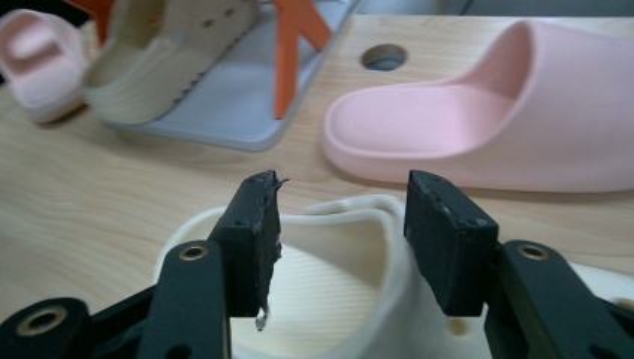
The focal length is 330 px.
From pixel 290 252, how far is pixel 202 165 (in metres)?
0.151

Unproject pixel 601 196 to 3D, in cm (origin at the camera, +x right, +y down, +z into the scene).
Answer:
(18.7, 1.2, 21.2)

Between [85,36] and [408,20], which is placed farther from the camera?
[85,36]

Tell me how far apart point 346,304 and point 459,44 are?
29.2 centimetres

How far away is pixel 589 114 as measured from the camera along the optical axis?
0.184m

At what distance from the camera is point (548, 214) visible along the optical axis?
21.2cm

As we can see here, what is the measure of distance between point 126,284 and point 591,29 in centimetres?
46.3

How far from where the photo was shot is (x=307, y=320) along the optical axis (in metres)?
0.178

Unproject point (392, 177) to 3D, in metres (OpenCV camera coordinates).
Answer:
(0.056, -0.001, 0.239)

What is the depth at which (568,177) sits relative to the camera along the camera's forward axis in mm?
202

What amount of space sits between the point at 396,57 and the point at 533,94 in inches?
7.65

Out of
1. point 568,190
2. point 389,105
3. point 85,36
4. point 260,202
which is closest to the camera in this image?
point 260,202

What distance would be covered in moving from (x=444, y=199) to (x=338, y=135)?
0.174 m

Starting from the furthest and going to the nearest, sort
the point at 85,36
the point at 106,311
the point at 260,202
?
the point at 85,36, the point at 260,202, the point at 106,311

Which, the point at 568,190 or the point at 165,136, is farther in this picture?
the point at 165,136

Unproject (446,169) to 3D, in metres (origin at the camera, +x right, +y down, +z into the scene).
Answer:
(0.089, -0.006, 0.221)

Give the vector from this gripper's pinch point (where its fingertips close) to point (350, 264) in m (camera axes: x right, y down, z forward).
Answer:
(0.011, 0.042, 0.073)

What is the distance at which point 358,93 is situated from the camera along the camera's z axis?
27.5 centimetres

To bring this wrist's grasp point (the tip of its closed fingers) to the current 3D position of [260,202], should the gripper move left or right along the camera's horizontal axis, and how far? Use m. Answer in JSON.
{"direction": "left", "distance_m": 0.023}

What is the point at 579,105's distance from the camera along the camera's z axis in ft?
0.603

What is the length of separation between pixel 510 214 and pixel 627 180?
0.067 m

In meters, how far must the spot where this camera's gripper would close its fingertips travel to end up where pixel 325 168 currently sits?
0.160

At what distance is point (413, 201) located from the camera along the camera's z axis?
0.097 m

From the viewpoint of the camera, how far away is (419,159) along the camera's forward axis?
0.224m

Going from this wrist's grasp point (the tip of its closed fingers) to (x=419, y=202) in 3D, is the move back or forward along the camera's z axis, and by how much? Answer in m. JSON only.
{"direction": "back", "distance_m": 0.019}

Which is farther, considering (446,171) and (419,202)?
(446,171)

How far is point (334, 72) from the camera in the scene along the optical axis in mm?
347
